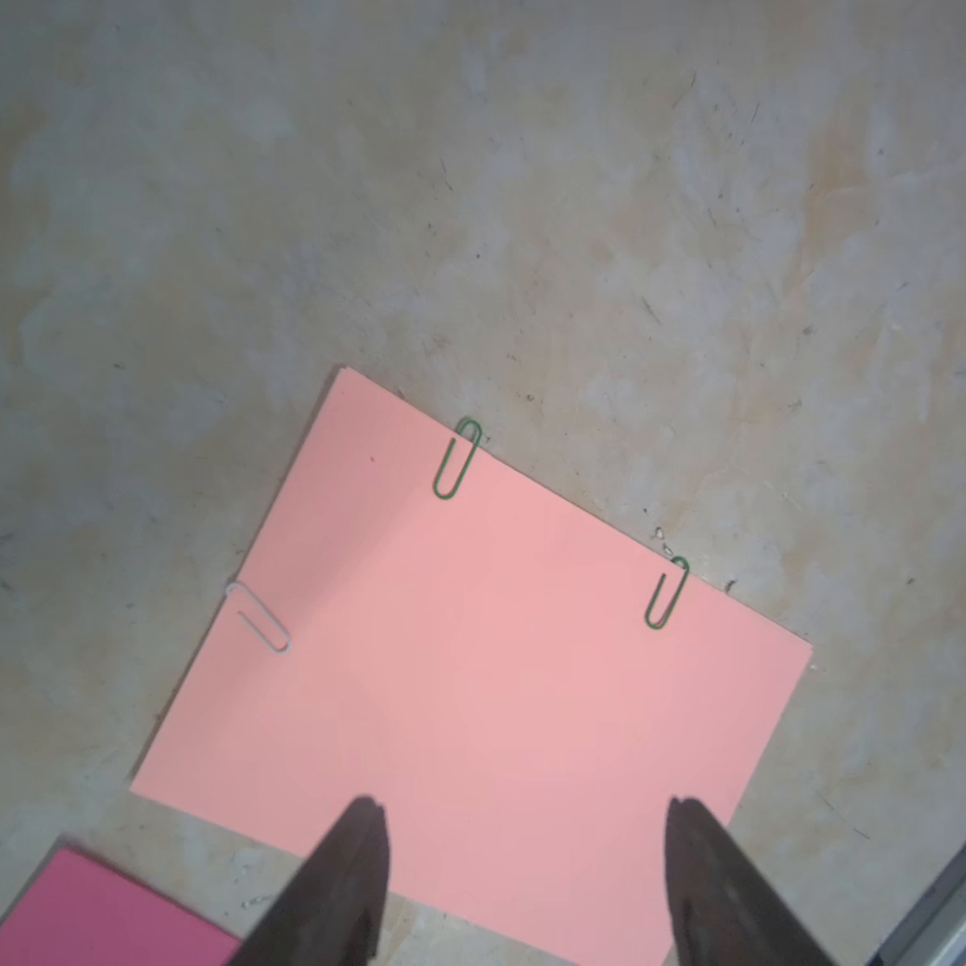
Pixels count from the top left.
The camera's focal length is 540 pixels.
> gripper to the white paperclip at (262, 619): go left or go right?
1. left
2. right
1.
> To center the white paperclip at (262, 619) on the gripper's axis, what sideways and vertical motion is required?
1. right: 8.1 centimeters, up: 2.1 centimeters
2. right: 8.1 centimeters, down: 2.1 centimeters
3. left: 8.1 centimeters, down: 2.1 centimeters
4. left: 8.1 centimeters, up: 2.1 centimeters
3.
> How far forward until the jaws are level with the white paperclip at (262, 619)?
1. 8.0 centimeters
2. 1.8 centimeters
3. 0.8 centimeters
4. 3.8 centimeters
1.
